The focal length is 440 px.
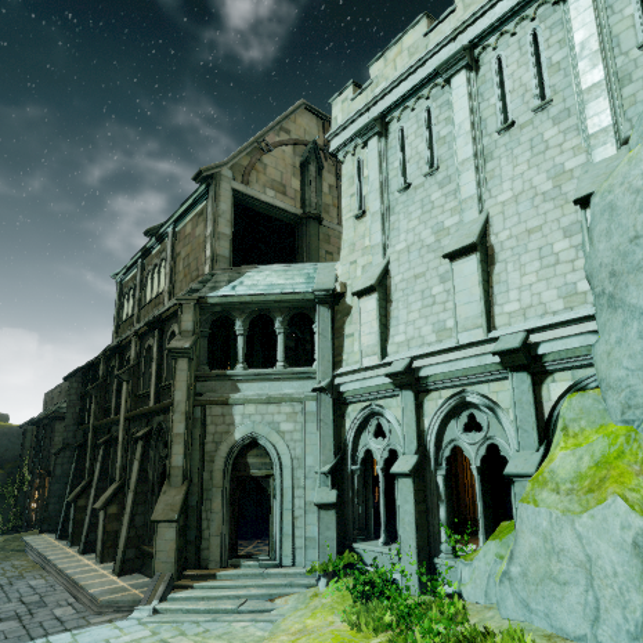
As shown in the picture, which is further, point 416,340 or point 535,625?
point 416,340

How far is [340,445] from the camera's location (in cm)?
1353

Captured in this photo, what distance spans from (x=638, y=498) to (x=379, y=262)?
31.7ft

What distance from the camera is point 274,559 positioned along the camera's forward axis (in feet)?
42.3

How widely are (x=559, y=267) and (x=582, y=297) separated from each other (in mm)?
916

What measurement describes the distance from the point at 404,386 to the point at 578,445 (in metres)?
5.04

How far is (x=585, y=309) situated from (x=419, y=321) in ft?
14.4

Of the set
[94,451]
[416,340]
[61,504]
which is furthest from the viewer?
[61,504]

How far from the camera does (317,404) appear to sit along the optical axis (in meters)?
13.7

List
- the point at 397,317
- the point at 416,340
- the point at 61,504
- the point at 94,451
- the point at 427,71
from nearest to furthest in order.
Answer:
the point at 416,340 → the point at 397,317 → the point at 427,71 → the point at 94,451 → the point at 61,504

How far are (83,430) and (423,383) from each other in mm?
19906

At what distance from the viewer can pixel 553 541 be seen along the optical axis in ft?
21.0

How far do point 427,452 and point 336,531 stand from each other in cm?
376

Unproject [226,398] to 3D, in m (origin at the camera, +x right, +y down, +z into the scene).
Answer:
(-3.04, 2.58, 14.55)

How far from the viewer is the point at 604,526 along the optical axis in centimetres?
571

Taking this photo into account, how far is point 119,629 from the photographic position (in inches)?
411

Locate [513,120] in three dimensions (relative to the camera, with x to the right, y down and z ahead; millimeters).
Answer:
(4822, -4930, 11137)

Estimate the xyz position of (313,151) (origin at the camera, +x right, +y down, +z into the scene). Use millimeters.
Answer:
(-261, -7805, 21609)

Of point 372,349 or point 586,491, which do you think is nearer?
point 586,491

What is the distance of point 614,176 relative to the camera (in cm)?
740

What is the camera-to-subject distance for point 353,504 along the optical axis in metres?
12.9

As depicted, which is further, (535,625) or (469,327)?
(469,327)

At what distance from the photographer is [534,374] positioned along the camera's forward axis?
9.09 metres
